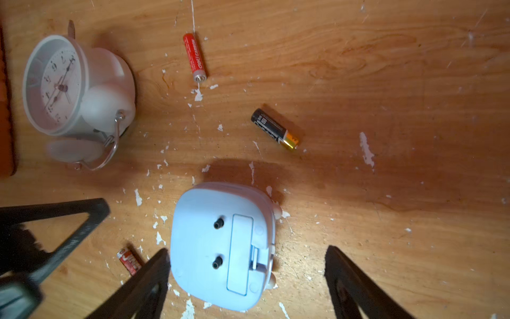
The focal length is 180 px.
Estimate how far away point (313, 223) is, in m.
0.163
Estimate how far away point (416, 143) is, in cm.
14.2
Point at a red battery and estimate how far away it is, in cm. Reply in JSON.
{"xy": [194, 57], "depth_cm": 18.8}
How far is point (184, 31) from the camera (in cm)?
20.8
